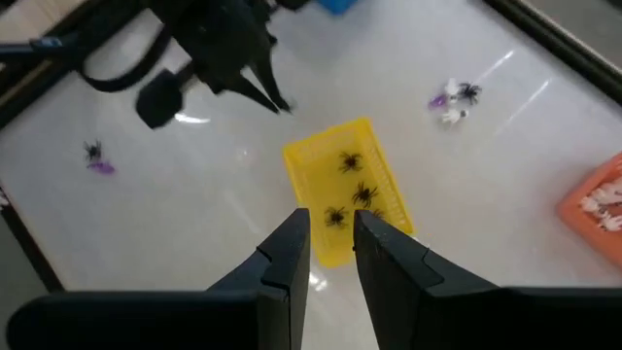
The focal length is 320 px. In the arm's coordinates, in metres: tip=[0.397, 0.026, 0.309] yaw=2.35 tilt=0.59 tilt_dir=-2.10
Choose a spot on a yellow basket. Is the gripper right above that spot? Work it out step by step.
Yellow basket: at (346, 190)
Spot straight below the gripper: (357, 236)
Error right in the image: about -0.012 m
Error up in the image: about 0.061 m
Image right, in the arm's axes = (cos(yaw), sin(yaw)) = (cos(2.35), sin(2.35)) = (-0.703, 0.711)
Image up, in the arm's axes = (-sin(yaw), cos(yaw)) = (-0.711, -0.703)
Move = error right * image right + error up * image up = -0.012 * (-0.703, 0.711) + 0.061 * (-0.711, -0.703) = (-0.035, -0.051) m
Goal = tip + move = (0.397, 0.026) + (-0.035, -0.051) = (0.362, -0.025) m
Length of the move = sqrt((-0.035)^2 + (-0.051)^2) = 0.062 m
Lined up (within 0.02 m)? 0.062 >= 0.02, so no
